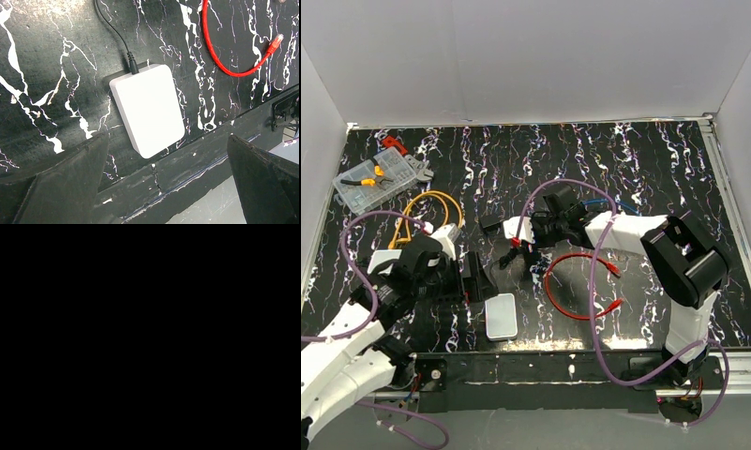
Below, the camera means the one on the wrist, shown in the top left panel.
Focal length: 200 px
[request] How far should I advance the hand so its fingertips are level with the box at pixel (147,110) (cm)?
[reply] Looks like 7.2 cm.
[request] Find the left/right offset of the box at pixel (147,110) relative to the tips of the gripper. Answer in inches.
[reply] Estimate: 0.9 in to the left.
